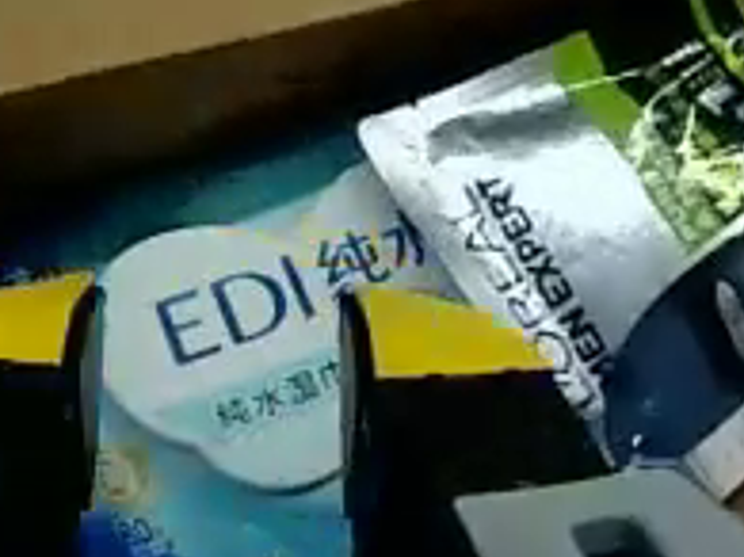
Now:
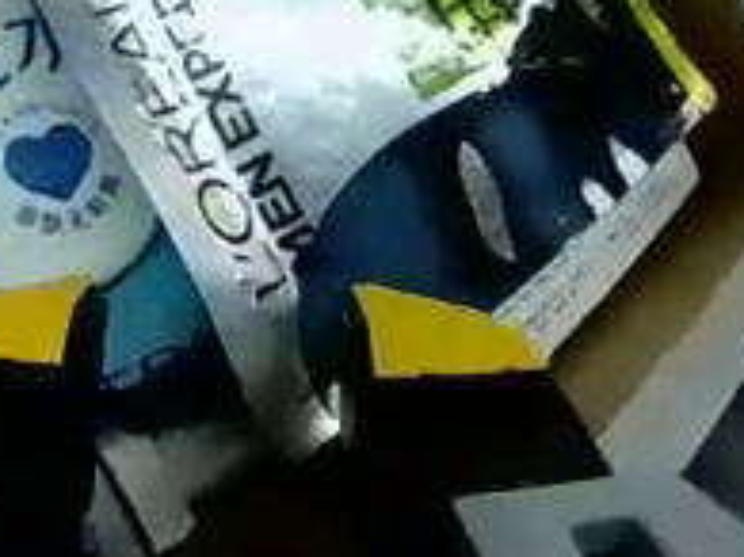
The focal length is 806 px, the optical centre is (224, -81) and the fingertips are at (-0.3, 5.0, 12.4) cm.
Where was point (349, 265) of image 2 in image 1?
[643, 382]
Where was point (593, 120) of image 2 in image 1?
out of view
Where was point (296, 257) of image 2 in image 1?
[602, 379]
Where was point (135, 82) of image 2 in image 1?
[484, 268]
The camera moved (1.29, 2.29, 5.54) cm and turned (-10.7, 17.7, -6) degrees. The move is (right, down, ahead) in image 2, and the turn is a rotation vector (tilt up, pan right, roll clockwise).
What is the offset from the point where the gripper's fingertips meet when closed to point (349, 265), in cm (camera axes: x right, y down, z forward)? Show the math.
Same point in image 1: (643, 382)
Lens distortion: too large to triangulate
Depth ≈ 13.0 cm
Right of the camera ≈ 2.2 cm
Down from the camera ≈ 6.0 cm
From the fingertips = (right, down, depth) - fingertips = (2.2, 6.0, 13.0) - (-0.3, 5.0, 12.4) = (2.5, 1.0, 0.6) cm
Is that point where the fingertips would close? maybe
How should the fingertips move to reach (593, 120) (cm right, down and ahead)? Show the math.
Same point in image 1: out of view, so can't triangulate
Depth ≈ 17.0 cm
Right of the camera ≈ 8.6 cm
Down from the camera ≈ 4.7 cm
From the fingertips = (right, down, depth) - fingertips = (8.6, 4.7, 17.0) - (-0.3, 5.0, 12.4) = (8.9, -0.3, 4.6) cm
Is that point where the fingertips would close? no
